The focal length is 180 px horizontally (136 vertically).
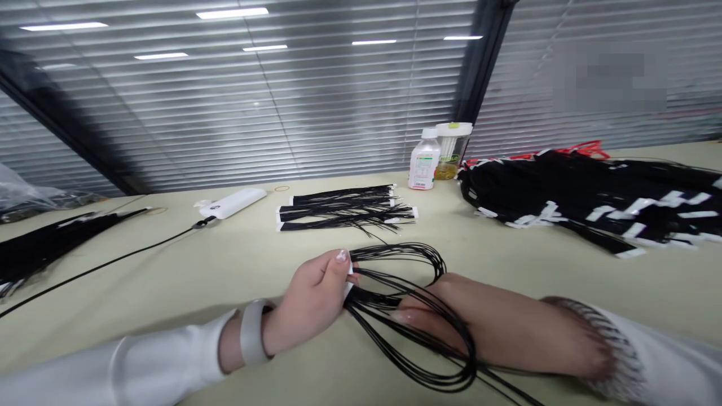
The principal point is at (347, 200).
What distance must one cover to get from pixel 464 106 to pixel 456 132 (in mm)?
174

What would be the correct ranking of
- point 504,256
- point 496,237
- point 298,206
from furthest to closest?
point 298,206 > point 496,237 > point 504,256

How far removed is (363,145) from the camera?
634 millimetres

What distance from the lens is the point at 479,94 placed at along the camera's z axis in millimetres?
477

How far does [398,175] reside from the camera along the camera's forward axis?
600mm

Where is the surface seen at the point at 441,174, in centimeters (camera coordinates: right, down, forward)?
(26.5, -9.9, 52.3)

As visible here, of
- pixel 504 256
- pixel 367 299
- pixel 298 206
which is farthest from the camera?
pixel 298 206

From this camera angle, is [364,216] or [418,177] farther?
[418,177]

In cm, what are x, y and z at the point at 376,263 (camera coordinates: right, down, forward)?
(4.0, 11.9, 26.7)

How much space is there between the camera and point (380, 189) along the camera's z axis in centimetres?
48.9

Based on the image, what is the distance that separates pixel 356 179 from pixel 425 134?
0.269 meters

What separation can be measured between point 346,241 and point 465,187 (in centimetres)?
34.2

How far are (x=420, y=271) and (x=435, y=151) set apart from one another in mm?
328

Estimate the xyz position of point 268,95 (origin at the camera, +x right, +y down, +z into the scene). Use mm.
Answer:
(-204, -361, 473)

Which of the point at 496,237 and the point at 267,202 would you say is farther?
the point at 267,202

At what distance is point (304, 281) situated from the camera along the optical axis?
174mm

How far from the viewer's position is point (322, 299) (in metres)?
0.157

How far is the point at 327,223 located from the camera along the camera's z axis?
14.30 inches

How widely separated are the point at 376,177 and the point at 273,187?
1.091 ft

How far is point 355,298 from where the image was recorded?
0.187 metres

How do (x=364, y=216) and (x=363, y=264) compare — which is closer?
(x=363, y=264)

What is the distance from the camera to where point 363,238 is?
31.6cm

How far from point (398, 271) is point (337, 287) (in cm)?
11.4
